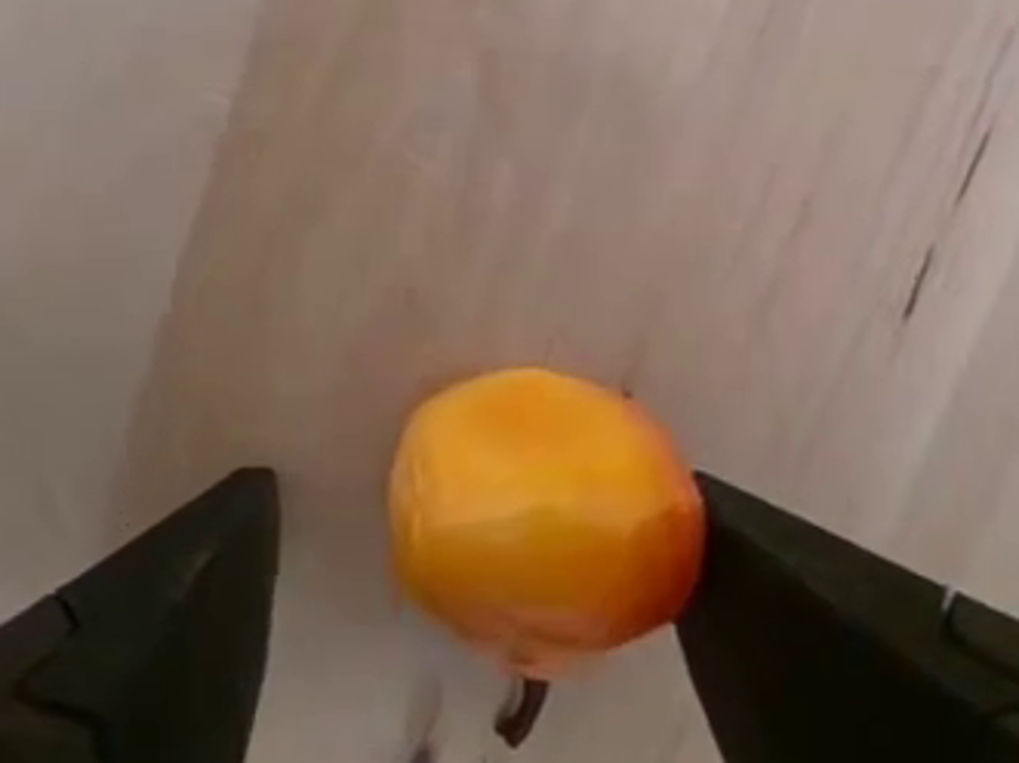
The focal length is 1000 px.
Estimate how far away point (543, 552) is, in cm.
8.8
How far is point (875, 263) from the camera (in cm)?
12.0
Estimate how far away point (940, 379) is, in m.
0.126
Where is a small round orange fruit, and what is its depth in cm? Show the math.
Position in the image: (546, 518)
Edge pixels: (396, 570), (679, 457)
Span in the image = sqrt((679 - 396)^2 + (570 - 457)^2) = 305 px
Real span ≈ 2.9 cm
Distance from the camera = focal length * real span / span in the image = 1000 * 2.9 / 305 = 9.5 cm
